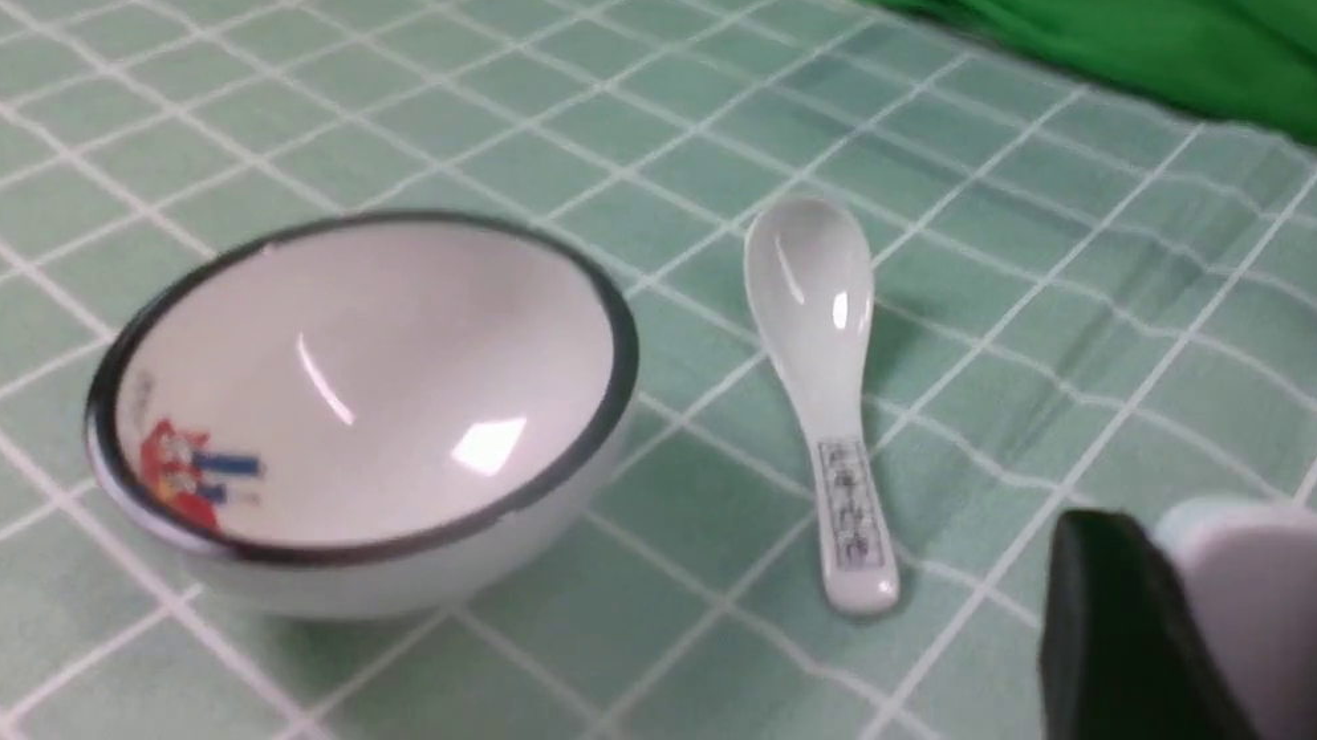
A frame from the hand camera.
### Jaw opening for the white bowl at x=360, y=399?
Approximately 10.8 cm

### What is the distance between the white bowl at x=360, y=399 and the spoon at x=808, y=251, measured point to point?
Approximately 13.1 cm

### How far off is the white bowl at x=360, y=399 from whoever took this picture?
Approximately 28.9 cm

